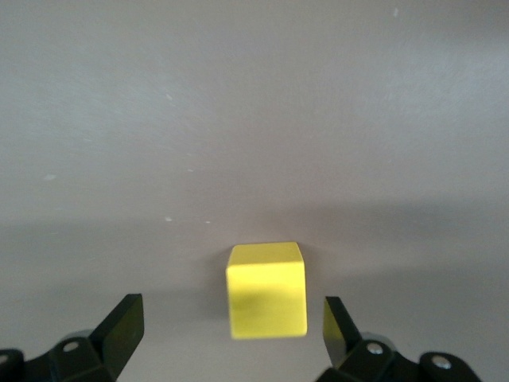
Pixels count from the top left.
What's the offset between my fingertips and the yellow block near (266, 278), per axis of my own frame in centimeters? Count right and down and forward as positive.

1.7, -0.6, 2.0

